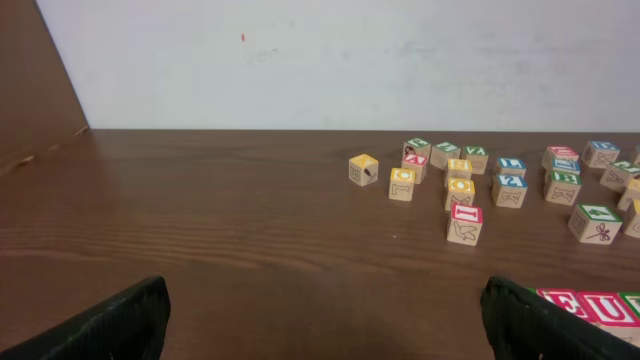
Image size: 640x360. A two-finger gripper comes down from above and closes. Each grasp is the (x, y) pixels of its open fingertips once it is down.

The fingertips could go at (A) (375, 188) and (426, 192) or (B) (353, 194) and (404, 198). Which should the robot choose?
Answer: A

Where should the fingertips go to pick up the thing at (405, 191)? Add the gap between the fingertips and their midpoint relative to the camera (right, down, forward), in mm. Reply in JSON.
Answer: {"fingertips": [[381, 187], [421, 192]], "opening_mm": 50, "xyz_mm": [103, 13, 424]}

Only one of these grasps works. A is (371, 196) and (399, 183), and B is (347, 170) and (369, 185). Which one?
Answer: B

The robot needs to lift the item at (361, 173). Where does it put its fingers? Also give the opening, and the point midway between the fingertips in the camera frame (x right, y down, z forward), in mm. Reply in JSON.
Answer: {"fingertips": [[343, 170], [383, 182]], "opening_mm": 62, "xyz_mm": [57, -6, 457]}

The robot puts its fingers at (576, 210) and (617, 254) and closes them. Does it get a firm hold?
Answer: Yes

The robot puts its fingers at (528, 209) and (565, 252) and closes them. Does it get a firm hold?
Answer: No

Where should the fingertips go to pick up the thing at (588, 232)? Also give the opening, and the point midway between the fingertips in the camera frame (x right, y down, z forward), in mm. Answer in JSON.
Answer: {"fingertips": [[559, 216], [624, 245]], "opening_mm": 60, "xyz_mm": [290, 54, 348]}

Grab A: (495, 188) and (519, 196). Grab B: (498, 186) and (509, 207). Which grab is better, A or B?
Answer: B

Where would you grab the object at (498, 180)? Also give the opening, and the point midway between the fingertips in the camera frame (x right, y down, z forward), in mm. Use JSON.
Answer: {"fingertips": [[484, 194], [529, 199]], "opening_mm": 53, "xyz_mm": [231, 21, 404]}

